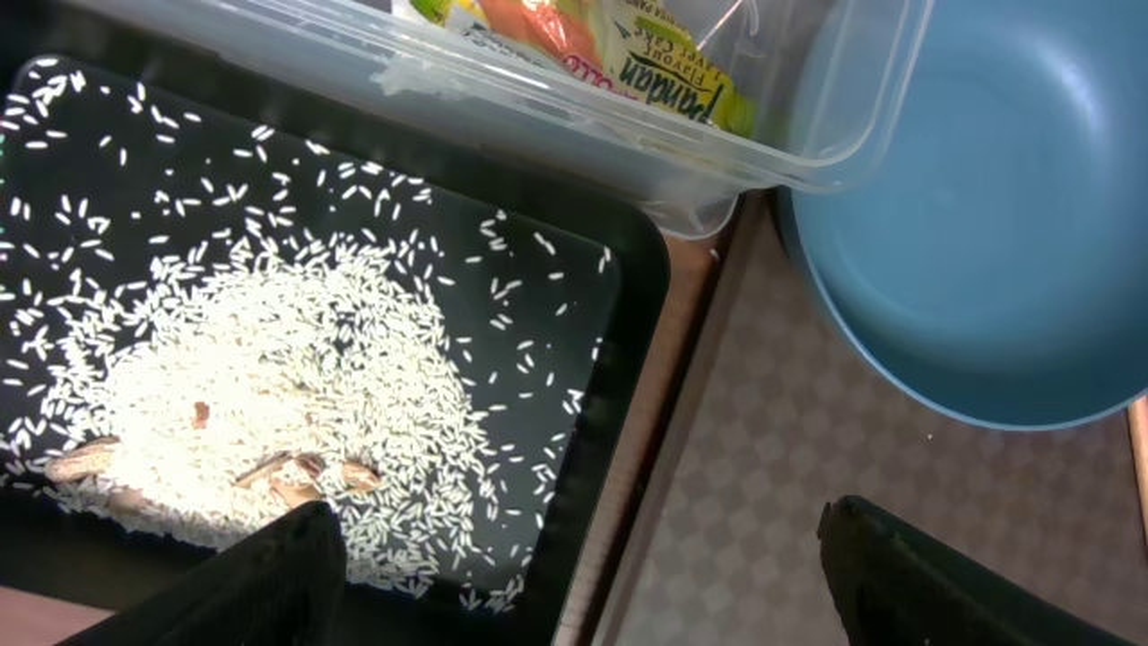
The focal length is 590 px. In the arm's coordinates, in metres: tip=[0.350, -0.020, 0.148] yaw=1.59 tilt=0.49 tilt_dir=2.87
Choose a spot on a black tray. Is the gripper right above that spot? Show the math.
Black tray: pixel (69, 557)
Where the gripper would land: (521, 408)
Offset right in the image ≈ -0.169 m
Offset up in the image ≈ -0.054 m
Image right, in the arm's axes = (cos(yaw), sin(yaw)) = (cos(1.59), sin(1.59)) = (-0.019, 1.000)
Image up, in the arm's axes = (-sin(yaw), cos(yaw)) = (-1.000, -0.019)
Move = offset right × image right + offset up × image up = -0.169 × (-0.019, 1.000) + (-0.054) × (-1.000, -0.019) = (0.057, -0.168) m
Goal = tip + move = (0.350, -0.020) + (0.057, -0.168) = (0.407, -0.188) m
Length of the move = √(0.057² + (-0.168)²) = 0.177 m
Lined up (within 0.02 m)? 0.177 ≥ 0.02, so no
